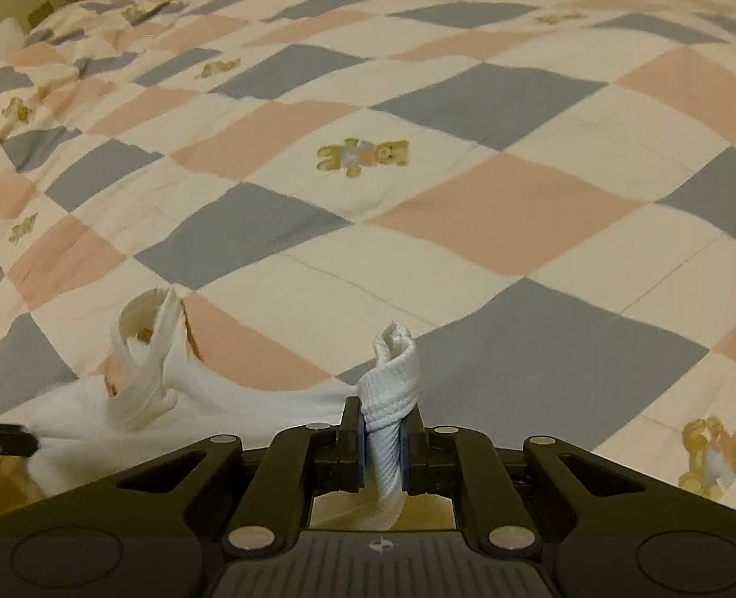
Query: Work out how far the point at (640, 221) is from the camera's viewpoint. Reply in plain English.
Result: Relative to the camera, the point at (640, 221) sits at a depth of 28.1 cm.
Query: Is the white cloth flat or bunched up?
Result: The white cloth is bunched up.
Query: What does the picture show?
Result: A black gripper is pinching a piece of white cloth above a diamond-patterned bedspread with teddy bears on it.
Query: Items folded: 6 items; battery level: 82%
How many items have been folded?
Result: 6 items have been folded.
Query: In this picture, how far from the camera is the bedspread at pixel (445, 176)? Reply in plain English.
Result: The distance between the lens and the bedspread at pixel (445, 176) is 33.8 cm.
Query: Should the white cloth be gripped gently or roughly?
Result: Gently
